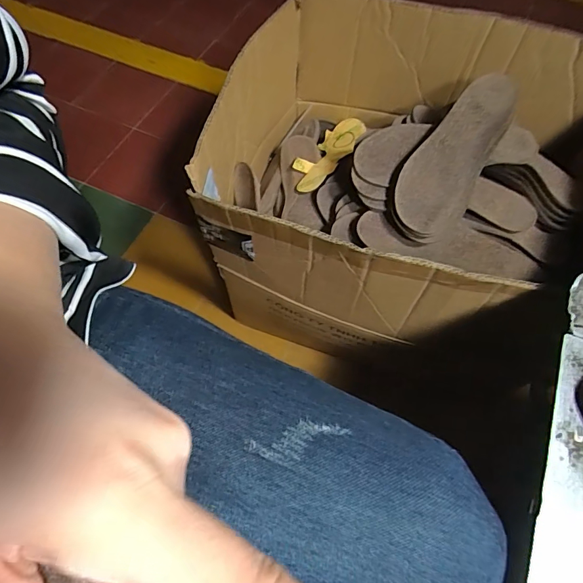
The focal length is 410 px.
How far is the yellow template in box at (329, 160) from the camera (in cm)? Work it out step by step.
Edges: (361, 121), (295, 190)
Physical span ≈ 16.2 cm
Apparent span = √((361 − 295)² + (190 − 121)²) = 95 px
Distance = focal length × physical span / apparent span = 410 × 16.2 / 95 = 69.9 cm
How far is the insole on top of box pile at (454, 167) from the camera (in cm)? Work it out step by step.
Edges: (494, 73), (410, 239)
Physical span ≈ 24.2 cm
Apparent span = √((494 − 410)² + (239 − 73)²) = 186 px
Distance = focal length × physical span / apparent span = 410 × 24.2 / 186 = 53.3 cm
